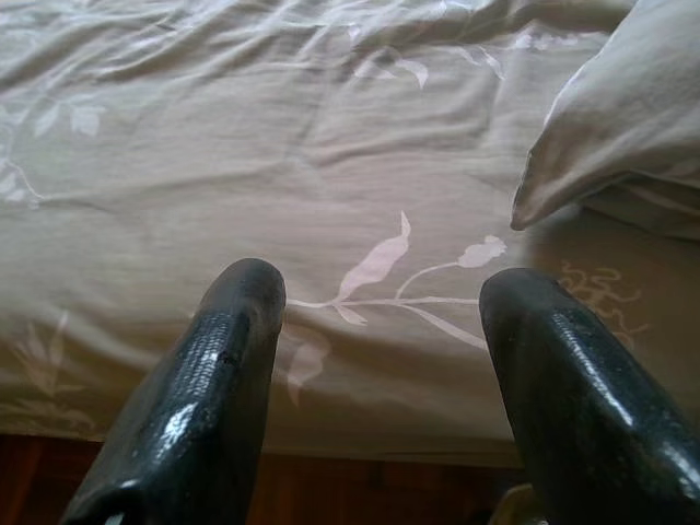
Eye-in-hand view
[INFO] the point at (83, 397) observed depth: 0.334 m
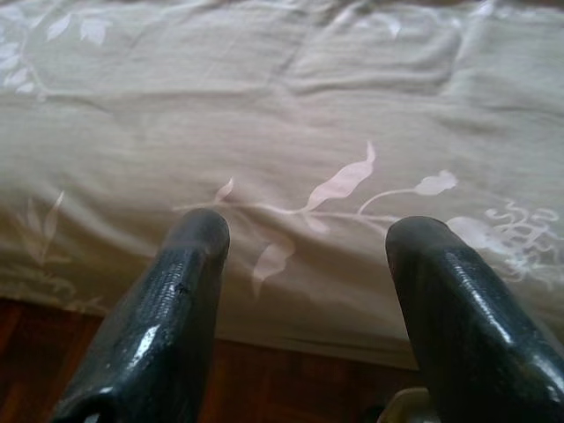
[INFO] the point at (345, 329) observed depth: 0.273 m
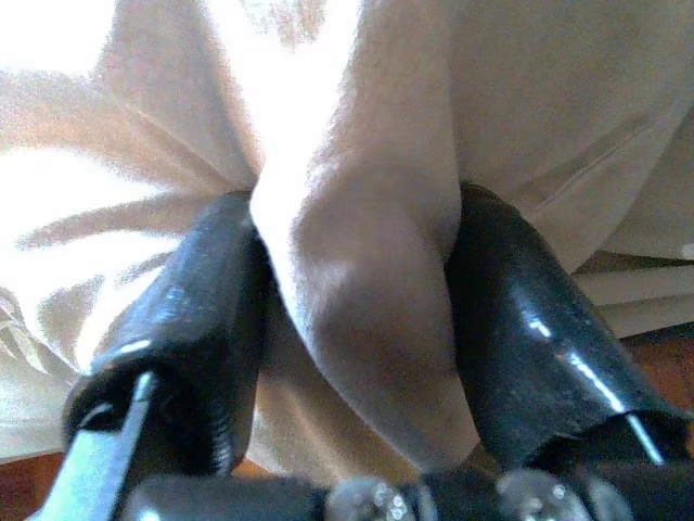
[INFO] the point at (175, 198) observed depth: 0.085 m
